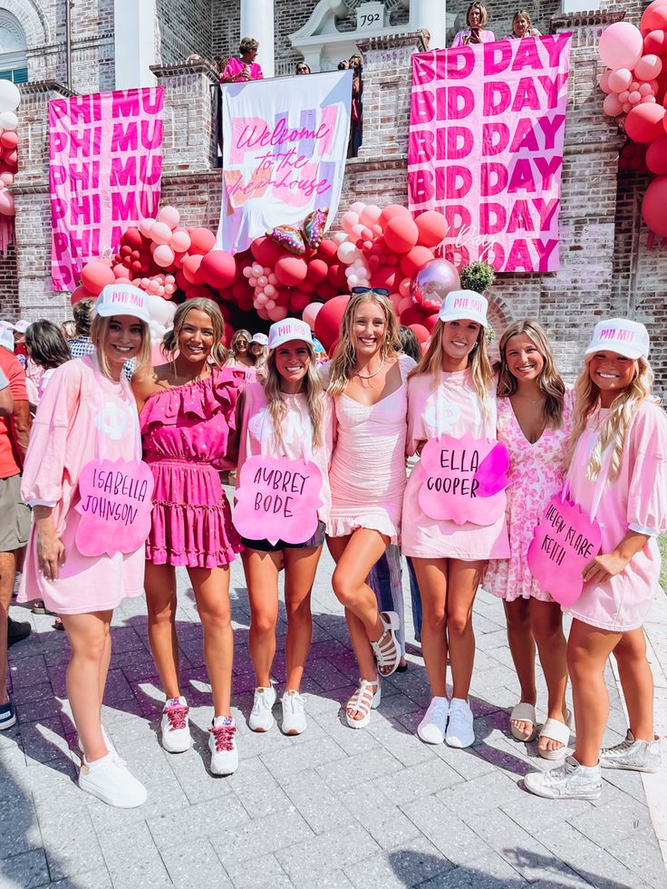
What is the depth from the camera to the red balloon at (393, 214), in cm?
743.8
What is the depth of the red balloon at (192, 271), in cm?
831.2
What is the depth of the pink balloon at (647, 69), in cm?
696.5
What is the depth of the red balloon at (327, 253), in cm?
779.7
